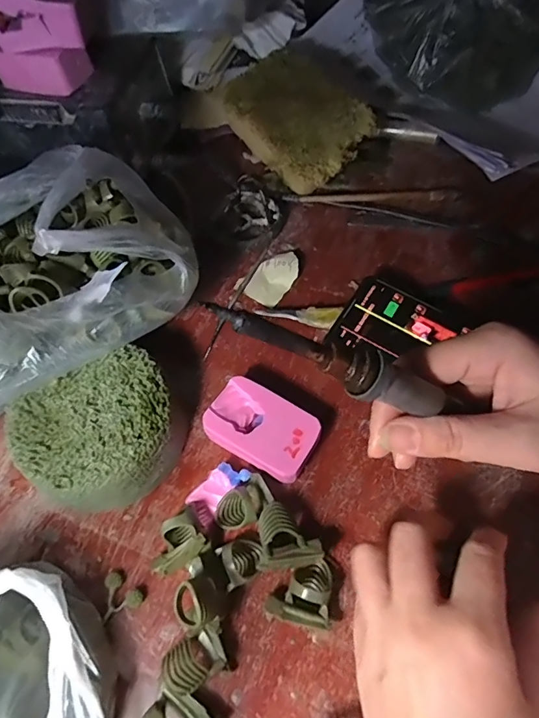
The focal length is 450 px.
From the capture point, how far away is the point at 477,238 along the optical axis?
0.381 metres

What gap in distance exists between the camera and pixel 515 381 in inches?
7.97

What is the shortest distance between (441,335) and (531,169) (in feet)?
0.735

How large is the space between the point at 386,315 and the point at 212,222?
181 mm

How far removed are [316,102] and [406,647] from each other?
413 millimetres

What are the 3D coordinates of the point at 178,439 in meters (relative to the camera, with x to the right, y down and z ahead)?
(-0.062, 0.056, 0.309)

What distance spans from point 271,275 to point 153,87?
22.1cm

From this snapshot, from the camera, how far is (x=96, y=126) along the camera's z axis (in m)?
0.369

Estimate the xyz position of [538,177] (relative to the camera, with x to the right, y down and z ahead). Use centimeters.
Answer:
(25.0, -16.9, 41.7)

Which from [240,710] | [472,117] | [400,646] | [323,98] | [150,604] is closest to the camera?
[400,646]

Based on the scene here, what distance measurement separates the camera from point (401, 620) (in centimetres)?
19.8

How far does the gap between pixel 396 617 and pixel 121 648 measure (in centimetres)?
15.8

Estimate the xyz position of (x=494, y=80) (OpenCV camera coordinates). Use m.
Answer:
(0.221, -0.274, 0.440)

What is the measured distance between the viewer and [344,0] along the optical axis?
0.518 meters

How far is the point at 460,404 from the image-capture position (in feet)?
0.743

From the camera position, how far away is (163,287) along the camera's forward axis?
0.987ft

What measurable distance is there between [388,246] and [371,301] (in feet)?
0.271

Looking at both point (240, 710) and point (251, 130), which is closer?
point (240, 710)

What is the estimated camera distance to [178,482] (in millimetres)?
296

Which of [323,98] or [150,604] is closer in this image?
[150,604]

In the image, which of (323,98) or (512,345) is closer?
(512,345)

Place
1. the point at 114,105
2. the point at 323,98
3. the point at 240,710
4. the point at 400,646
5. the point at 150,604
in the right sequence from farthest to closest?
the point at 323,98
the point at 114,105
the point at 150,604
the point at 240,710
the point at 400,646

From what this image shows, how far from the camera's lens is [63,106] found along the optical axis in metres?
0.370
